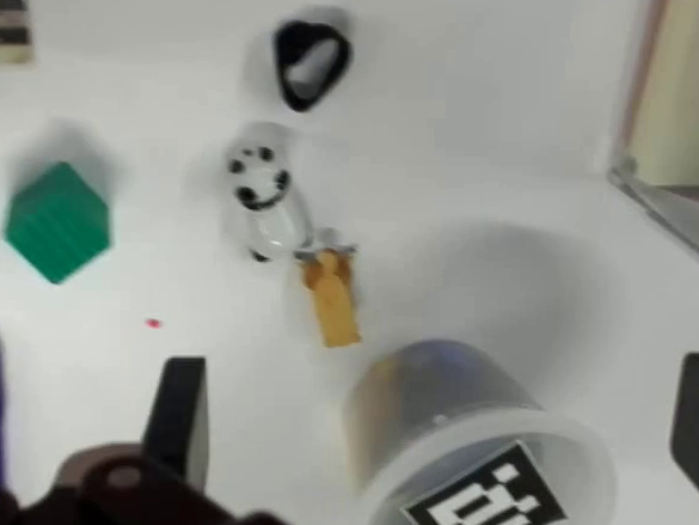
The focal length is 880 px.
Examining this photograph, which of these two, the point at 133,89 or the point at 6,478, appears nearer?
the point at 133,89

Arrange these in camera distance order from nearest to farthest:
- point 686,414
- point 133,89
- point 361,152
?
point 686,414 → point 133,89 → point 361,152

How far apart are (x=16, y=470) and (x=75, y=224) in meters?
0.157

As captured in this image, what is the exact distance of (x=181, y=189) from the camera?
0.363 m

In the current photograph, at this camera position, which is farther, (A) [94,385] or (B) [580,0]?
(A) [94,385]

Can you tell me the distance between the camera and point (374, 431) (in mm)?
397

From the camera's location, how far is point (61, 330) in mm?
383

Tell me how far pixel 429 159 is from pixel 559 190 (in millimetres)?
67

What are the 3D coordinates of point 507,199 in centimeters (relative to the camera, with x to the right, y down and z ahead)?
(7.1, -2.9, 40.4)

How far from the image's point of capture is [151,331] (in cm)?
39.5

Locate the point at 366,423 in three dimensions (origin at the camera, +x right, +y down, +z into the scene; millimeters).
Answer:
(7, 75, 409)

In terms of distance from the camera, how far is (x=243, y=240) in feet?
1.254

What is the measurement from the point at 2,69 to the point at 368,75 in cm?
14.2

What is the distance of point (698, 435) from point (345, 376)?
0.286 m

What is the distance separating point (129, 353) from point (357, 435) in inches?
4.48

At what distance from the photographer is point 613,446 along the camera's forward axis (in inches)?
20.00

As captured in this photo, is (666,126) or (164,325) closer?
(666,126)

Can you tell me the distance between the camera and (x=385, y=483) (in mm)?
369

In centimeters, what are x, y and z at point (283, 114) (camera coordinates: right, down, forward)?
(-2.7, -6.0, 35.7)

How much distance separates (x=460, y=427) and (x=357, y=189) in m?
0.110

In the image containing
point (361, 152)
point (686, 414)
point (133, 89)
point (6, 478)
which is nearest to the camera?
point (686, 414)

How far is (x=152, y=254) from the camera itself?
0.374 m

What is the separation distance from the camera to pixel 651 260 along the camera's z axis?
444 millimetres
